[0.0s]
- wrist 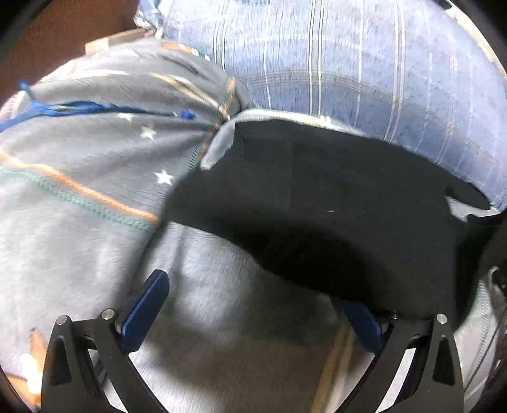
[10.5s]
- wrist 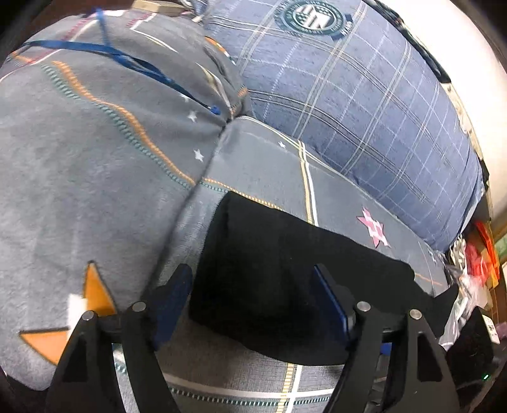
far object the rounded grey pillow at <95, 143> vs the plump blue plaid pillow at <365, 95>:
the plump blue plaid pillow
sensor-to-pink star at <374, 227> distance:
32.5 centimeters
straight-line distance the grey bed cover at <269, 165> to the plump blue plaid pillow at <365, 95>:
28.9 centimeters
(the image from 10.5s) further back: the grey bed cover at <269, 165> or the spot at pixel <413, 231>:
the spot at pixel <413, 231>
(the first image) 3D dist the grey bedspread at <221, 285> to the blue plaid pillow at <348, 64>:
35.4 centimeters
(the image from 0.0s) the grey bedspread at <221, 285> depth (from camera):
12.5 centimeters
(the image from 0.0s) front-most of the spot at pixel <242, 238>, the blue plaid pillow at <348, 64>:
the spot at pixel <242, 238>
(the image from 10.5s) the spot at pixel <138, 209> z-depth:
11.7 centimeters
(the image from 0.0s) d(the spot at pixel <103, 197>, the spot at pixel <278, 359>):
15.5 centimeters
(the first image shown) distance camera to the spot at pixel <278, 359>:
9.3 centimeters
